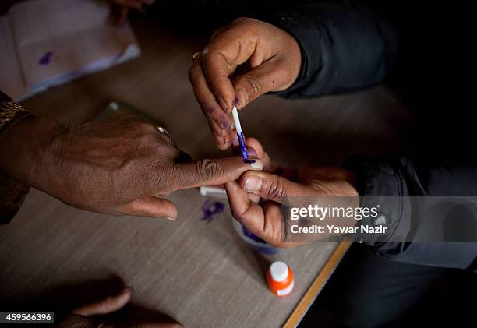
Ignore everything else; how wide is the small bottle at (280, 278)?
Approximately 3 centimetres.

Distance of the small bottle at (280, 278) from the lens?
Approximately 54 centimetres.

